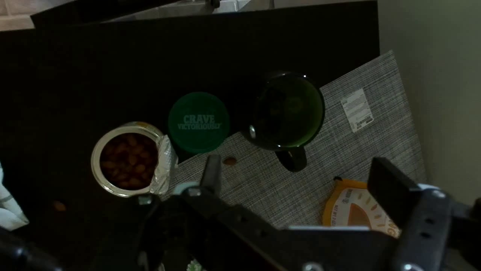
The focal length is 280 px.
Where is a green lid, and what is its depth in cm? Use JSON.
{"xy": [197, 115], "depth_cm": 38.6}
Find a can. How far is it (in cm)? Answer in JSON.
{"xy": [137, 127], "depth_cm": 31.8}
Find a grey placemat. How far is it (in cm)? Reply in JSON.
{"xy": [283, 195], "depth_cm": 44.1}
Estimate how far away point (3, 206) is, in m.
0.32
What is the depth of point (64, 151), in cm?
35.7
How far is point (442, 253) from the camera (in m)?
0.08
